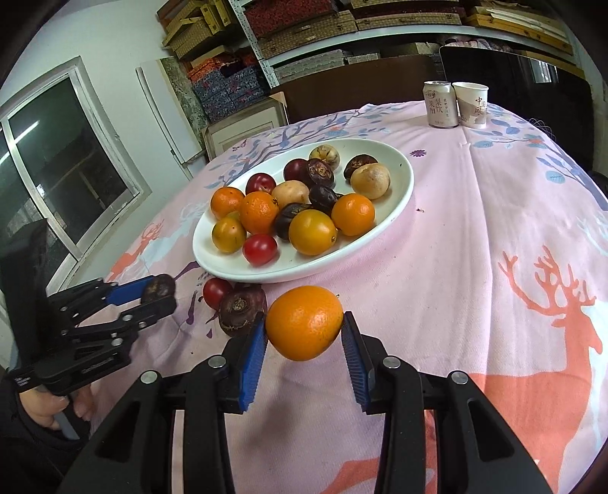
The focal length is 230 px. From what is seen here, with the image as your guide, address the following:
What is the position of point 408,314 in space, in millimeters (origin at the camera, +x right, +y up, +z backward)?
(69, -37, -143)

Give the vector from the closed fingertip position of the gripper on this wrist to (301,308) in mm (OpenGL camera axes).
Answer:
(-3, 12, 17)

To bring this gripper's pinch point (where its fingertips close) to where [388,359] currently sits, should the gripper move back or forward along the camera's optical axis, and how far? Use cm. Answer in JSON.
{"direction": "back", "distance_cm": 5.4}

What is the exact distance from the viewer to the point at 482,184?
0.645 ft

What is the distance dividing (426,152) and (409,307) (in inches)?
10.10

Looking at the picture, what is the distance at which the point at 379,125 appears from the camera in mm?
411

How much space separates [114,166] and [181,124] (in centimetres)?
54.7

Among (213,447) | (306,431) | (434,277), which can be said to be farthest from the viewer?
(434,277)

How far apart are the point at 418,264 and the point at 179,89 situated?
1812mm

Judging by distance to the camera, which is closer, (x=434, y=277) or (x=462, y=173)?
(x=434, y=277)

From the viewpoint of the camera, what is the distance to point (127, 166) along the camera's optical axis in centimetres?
103.3

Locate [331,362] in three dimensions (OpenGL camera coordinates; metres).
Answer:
(0.016, -0.066, -0.139)

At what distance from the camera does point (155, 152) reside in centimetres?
114.0

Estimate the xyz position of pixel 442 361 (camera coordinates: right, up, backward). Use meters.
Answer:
(0.080, -0.060, -0.111)

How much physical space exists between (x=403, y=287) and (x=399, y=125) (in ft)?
1.26

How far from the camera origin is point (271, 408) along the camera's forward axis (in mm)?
127

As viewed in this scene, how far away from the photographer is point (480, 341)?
0.352 ft

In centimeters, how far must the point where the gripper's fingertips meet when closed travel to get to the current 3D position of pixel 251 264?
11.1

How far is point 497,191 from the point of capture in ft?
0.58

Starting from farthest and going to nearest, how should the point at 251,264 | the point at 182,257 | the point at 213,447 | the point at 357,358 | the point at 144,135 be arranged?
1. the point at 144,135
2. the point at 182,257
3. the point at 251,264
4. the point at 357,358
5. the point at 213,447

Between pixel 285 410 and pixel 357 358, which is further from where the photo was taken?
pixel 285 410

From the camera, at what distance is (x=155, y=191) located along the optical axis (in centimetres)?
119.2

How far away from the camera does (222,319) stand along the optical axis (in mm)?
171

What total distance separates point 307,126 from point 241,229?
18.27 inches

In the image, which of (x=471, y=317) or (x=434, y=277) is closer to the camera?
(x=471, y=317)

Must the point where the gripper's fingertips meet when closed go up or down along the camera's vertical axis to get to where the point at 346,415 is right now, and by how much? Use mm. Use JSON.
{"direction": "down", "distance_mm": 53}
